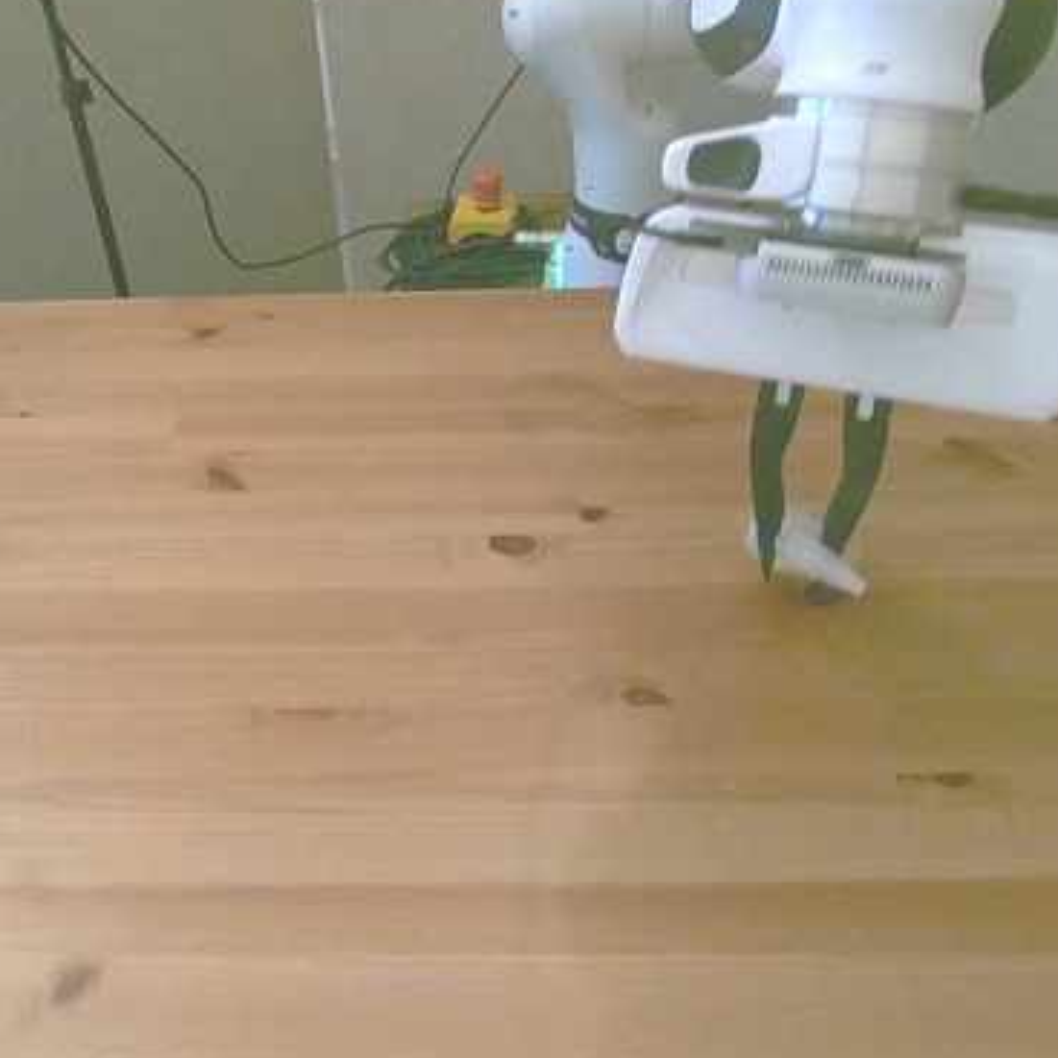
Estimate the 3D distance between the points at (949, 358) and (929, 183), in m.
0.079
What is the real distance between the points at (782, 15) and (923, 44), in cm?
6.6
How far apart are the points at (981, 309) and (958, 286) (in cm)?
1.4
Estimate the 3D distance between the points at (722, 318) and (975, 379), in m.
0.110
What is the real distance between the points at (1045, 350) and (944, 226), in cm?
6.7
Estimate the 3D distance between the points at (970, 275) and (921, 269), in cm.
1.9
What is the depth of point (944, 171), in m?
0.463
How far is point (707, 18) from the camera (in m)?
0.533
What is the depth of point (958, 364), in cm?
48.7
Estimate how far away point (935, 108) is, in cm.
45.3
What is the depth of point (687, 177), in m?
0.493
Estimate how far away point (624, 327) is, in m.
0.530
